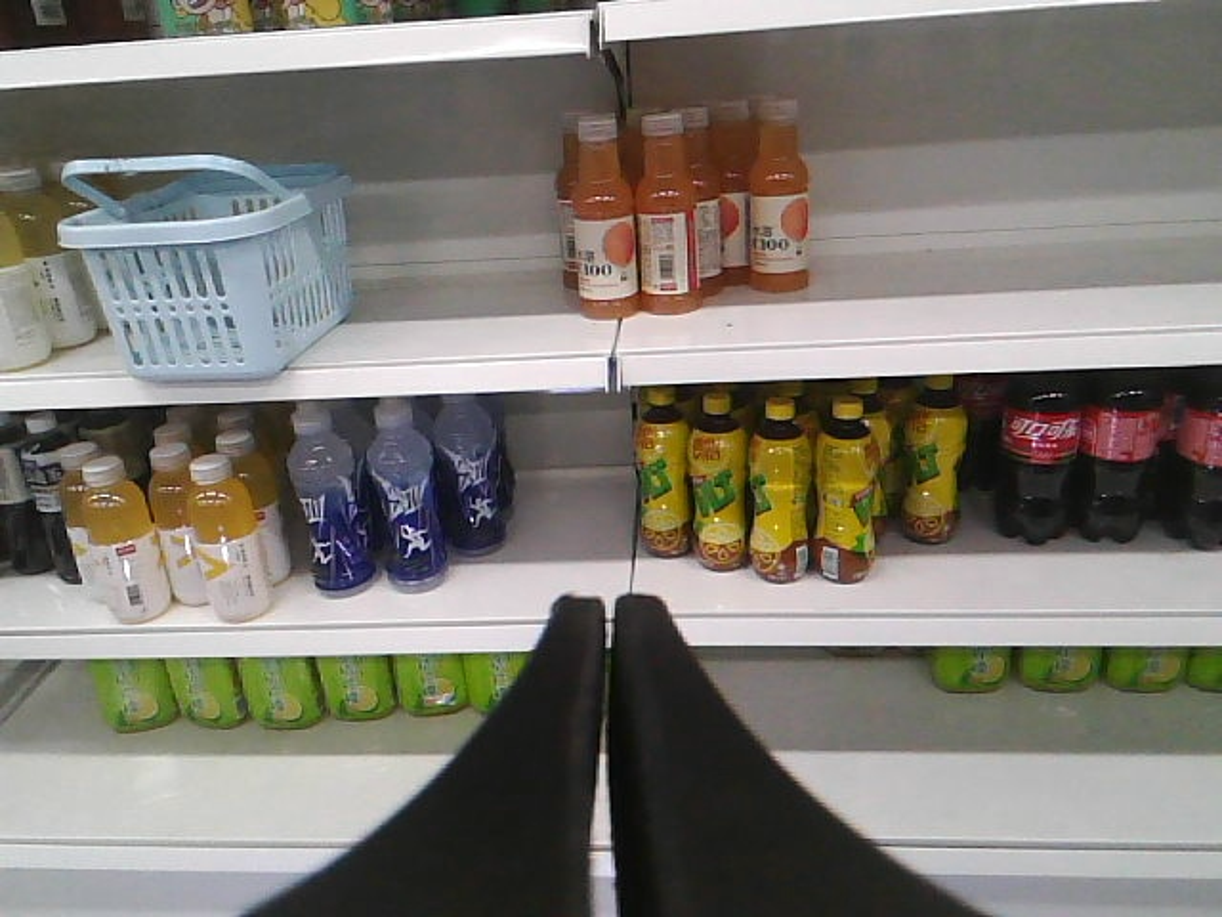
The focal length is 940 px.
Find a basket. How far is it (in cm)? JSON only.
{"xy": [218, 268], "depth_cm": 82.5}
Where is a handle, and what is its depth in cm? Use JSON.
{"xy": [146, 163], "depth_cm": 80.1}
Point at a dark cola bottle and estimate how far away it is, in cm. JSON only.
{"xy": [1041, 419], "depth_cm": 100.6}
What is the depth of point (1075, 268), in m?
1.019
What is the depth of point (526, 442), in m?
1.319
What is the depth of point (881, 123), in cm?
110.8
